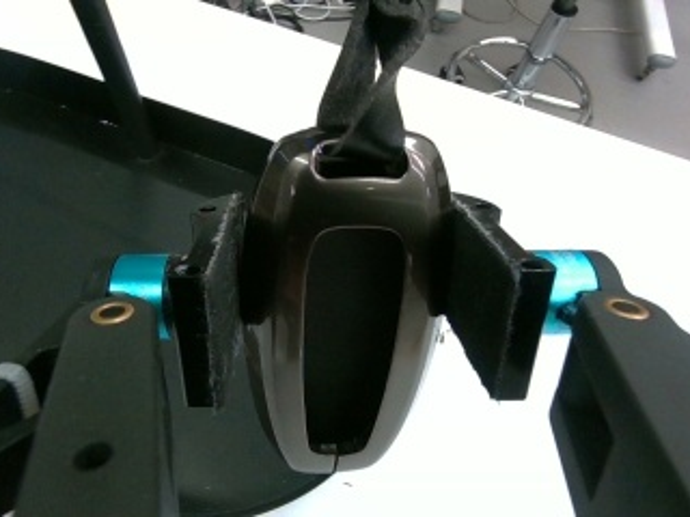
Is the key fob seen at x=348, y=324 more than 4 centimetres from where the picture was taken? (yes/no) Yes
Is the surface at x=216, y=459 more than 9 centimetres from where the picture was taken? (yes/no) Yes
Is the surface at x=83, y=100 more than 40 centimetres from where the picture was taken? (yes/no) No
Is the surface at x=432, y=429 more than 30 centimetres from where the picture was taken? (yes/no) No
Is the surface at x=516, y=93 more than 60 centimetres from where the picture was taken? (yes/no) Yes
Is the surface at x=70, y=128 more than 10 centimetres from where the picture was taken? (yes/no) Yes
Where along the depth axis is the surface at x=29, y=186, counting from the camera? Reply in plain English. In camera coordinates, the surface at x=29, y=186 has a depth of 21.1 centimetres.
What is the direct line distance between the key fob seen at x=348, y=324 and the surface at x=432, y=429? Reply in plain English. The key fob seen at x=348, y=324 and the surface at x=432, y=429 sit about 12.0 centimetres from each other.
